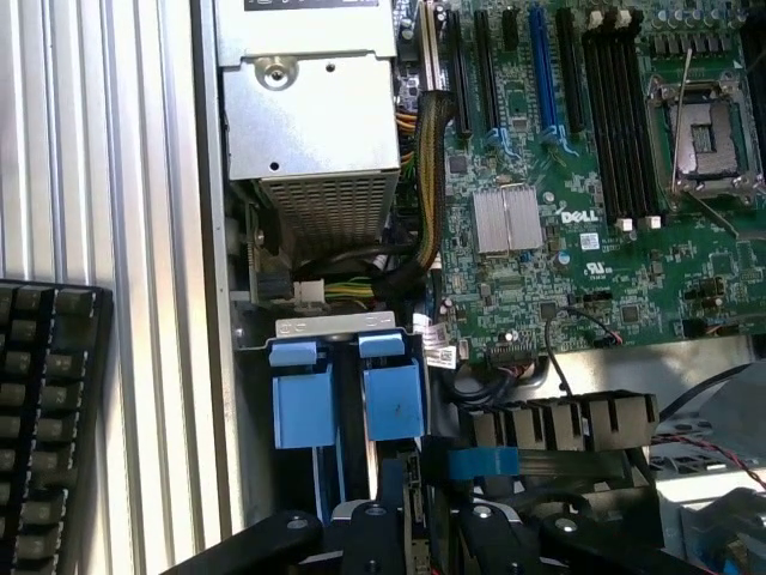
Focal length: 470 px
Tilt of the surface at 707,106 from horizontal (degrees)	2°
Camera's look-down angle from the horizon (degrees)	84°
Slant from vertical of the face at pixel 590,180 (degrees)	89°
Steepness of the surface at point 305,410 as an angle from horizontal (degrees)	4°
